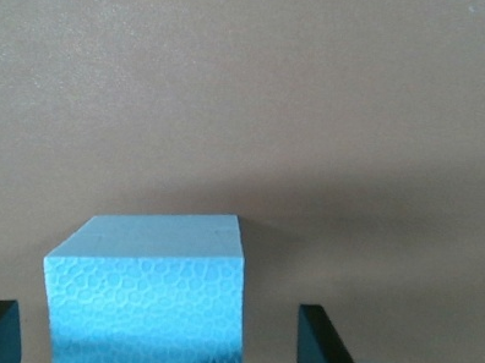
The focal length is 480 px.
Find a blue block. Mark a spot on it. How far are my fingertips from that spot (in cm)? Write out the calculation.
Where the fingertips would meet: at (163, 313), depth: about 16.4 cm
Blue block: at (146, 289), depth: about 13.8 cm
Forward = object depth - fingertip depth = 13.8 - 16.4 = -2.6 cm
Right of the fingertips: about -0.3 cm
Down from the fingertips: about -1.7 cm
Distance = sqrt(forward^2 + right^2 + down^2) = sqrt((-2.6)^2 + (-0.3)^2 + (-1.7)^2) = 3.1 cm
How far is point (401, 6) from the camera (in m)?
0.191
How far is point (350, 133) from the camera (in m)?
0.194
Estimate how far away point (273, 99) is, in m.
0.195
